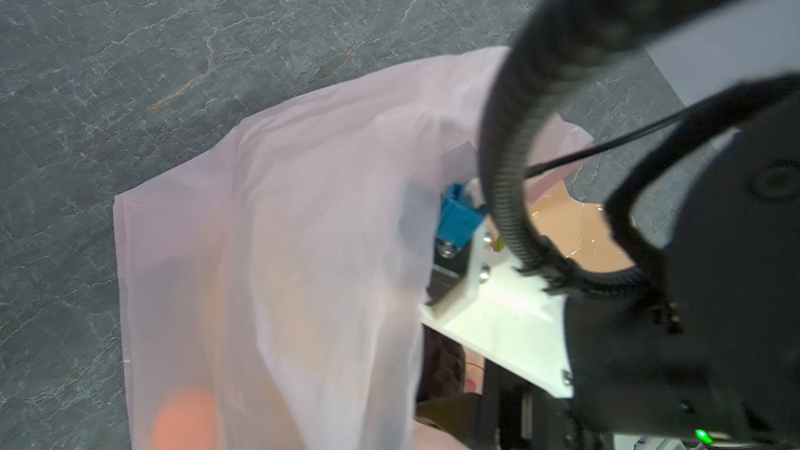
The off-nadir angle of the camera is 25°.
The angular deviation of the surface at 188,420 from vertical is 87°.
